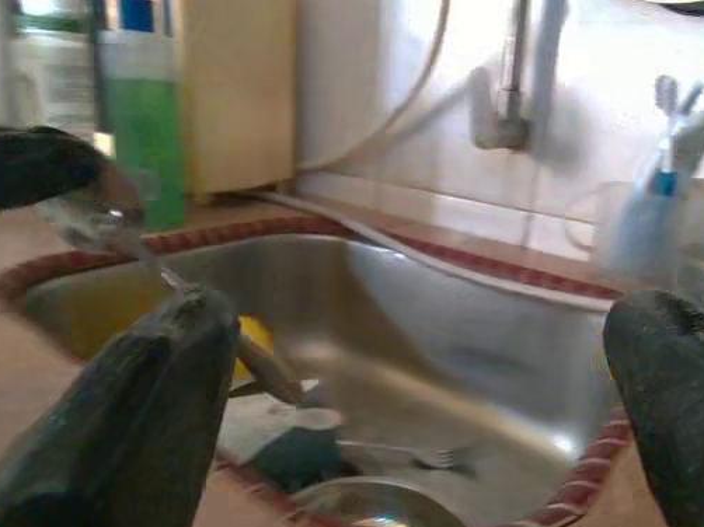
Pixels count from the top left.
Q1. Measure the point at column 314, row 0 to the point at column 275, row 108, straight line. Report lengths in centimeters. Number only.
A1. 13.8

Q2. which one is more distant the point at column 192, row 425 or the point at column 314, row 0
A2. point at column 314, row 0

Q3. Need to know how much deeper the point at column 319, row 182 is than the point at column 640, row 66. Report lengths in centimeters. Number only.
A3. 26.3

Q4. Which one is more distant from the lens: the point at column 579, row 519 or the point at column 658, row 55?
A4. point at column 658, row 55

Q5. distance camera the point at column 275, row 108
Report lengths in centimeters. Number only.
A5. 66.3

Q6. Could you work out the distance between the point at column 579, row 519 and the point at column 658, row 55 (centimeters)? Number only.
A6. 39.8

